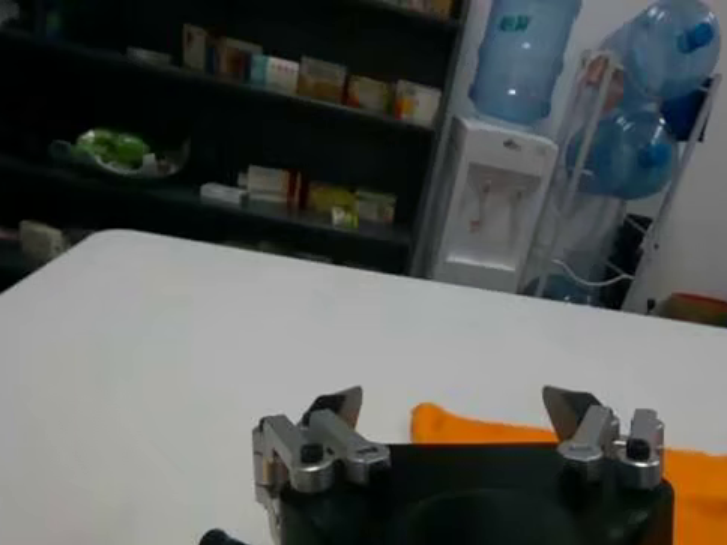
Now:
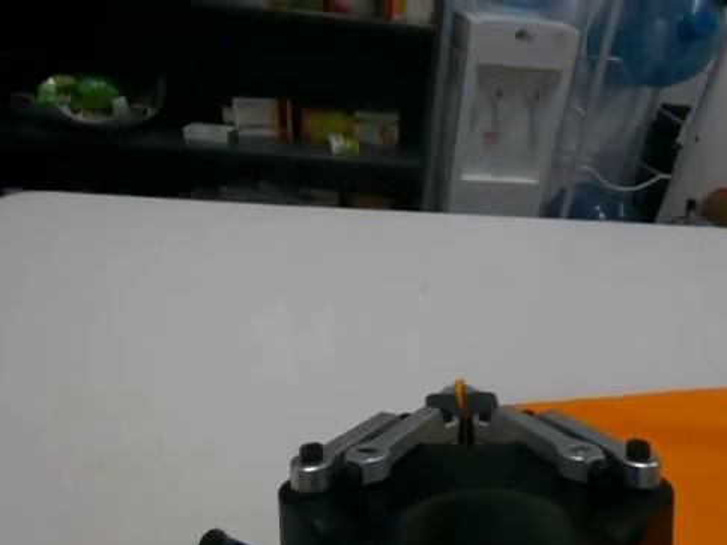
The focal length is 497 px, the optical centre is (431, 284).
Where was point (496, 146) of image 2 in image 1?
[480, 234]
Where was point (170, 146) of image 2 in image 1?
[186, 200]
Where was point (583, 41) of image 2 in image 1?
[562, 154]
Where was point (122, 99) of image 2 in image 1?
[152, 156]
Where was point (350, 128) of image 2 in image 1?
[351, 203]
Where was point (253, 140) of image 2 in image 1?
[262, 204]
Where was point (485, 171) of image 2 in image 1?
[468, 255]
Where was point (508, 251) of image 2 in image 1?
[480, 314]
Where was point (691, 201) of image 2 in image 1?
[651, 301]
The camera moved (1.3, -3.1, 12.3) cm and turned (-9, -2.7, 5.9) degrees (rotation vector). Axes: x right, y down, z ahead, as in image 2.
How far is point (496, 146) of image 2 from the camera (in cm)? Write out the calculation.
Match in image 1: (480, 234)
Lens distortion: small
Without the rotation = (480, 234) rotated by (9, 2.7, -5.9) degrees = (496, 147)
Shift in y = 147 - 146 = 1 px, too small to triangulate
Estimated depth ~ 140.9 cm
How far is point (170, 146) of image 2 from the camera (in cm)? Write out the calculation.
Match in image 1: (186, 200)
Lens distortion: small
Without the rotation = (186, 200) rotated by (9, 2.7, -5.9) degrees = (195, 145)
Shift in x = 195 - 170 = 25 px
Pixels from centre = 195 - 431 = -236 px
Depth = (focal length * move right - pixels from centre * move ahead) / shift = (497 * 1.3 - (-236) * 12.3) / 25 = (646.1 - (-2902.8)) / 25 = 3548.9 / 25 = 142.0 cm
